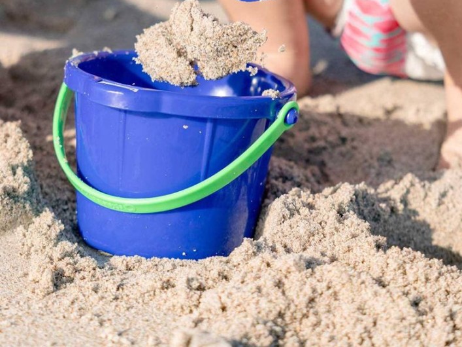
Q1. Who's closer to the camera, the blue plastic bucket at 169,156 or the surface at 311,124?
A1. The blue plastic bucket at 169,156 is the nearer one.

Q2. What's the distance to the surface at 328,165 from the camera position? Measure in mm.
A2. About 1074 mm from the camera.

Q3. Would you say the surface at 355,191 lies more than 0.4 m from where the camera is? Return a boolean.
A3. True

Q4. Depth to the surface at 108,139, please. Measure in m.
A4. Depth: 0.896 m.

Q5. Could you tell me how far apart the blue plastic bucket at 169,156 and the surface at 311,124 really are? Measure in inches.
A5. ~10.4 in

